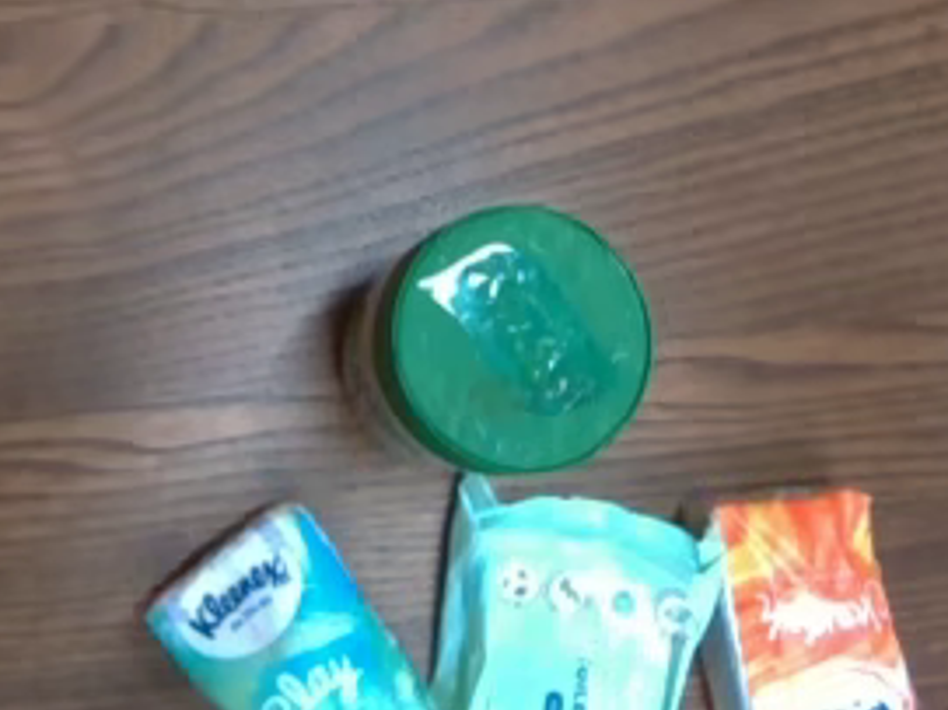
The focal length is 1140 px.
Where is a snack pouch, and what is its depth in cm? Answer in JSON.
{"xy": [578, 585], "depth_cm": 32.3}
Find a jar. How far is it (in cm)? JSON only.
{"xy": [501, 330], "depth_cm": 27.2}
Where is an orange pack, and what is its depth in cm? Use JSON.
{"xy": [813, 694], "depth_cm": 32.4}
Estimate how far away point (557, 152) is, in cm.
37.4
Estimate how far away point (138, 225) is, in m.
0.35
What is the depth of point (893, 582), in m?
0.36
